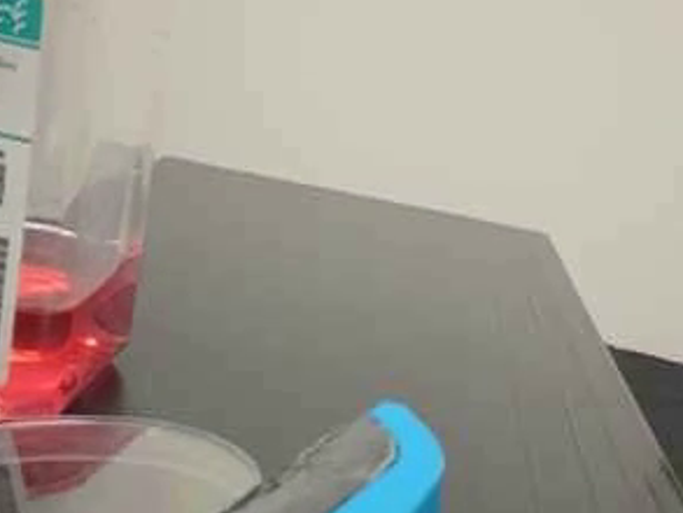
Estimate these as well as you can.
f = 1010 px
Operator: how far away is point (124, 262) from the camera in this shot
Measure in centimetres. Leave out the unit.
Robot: 27.3
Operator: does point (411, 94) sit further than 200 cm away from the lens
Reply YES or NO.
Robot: NO
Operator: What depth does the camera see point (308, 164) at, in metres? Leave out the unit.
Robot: 1.033
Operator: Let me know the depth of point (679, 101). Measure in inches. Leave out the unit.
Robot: 38.5
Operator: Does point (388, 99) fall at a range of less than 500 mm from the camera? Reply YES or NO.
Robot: NO
